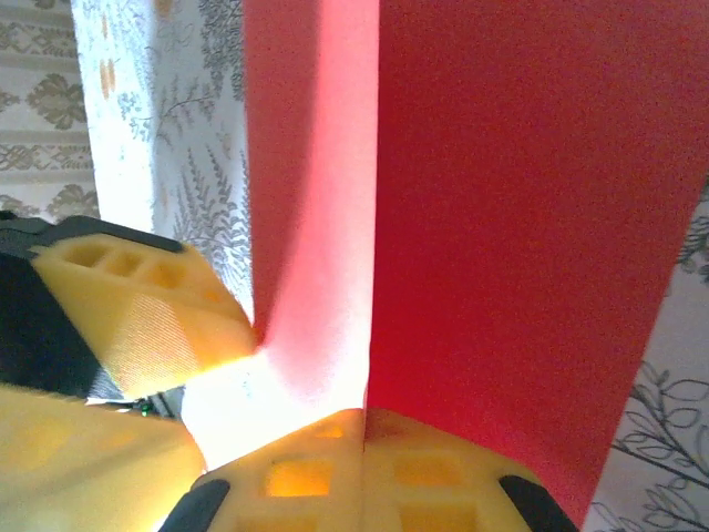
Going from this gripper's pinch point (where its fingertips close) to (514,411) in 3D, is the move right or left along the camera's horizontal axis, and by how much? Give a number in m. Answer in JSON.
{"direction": "right", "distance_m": 0.034}

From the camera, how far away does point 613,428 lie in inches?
3.14

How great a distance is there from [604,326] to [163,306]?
0.345 ft

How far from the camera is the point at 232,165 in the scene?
19.8 centimetres

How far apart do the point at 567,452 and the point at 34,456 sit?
0.103 meters

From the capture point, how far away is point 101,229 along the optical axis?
0.133 meters

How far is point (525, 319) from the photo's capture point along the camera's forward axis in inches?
3.56

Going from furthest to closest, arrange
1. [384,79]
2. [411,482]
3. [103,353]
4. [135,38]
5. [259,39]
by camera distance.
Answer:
1. [135,38]
2. [259,39]
3. [103,353]
4. [384,79]
5. [411,482]

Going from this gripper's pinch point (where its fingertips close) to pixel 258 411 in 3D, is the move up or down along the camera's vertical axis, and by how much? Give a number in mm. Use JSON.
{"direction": "down", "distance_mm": 40}

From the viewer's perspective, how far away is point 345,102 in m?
0.124

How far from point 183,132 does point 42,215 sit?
47.6 cm

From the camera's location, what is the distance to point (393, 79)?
0.352 ft

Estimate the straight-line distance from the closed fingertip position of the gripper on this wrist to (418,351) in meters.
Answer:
0.032

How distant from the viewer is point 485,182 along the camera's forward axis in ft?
0.302

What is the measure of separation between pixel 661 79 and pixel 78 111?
68.8cm

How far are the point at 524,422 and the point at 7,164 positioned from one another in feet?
2.249

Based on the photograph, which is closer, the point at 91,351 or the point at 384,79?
the point at 384,79

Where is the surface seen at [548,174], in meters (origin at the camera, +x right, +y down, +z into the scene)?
(0.036, -0.017, 0.081)

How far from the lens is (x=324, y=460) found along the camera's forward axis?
7.0cm

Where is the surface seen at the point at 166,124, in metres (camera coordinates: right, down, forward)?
(-0.119, -0.088, 0.268)

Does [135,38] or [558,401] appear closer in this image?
[558,401]

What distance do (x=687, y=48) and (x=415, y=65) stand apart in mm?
54

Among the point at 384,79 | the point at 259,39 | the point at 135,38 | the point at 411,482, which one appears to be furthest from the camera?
the point at 135,38

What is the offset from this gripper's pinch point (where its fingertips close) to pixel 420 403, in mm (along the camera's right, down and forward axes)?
(16, 3, 28)

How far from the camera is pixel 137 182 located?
1.179 ft

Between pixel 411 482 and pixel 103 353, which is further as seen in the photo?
pixel 103 353

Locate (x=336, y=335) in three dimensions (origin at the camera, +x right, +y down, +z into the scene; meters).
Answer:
(-0.007, 0.024, 0.150)
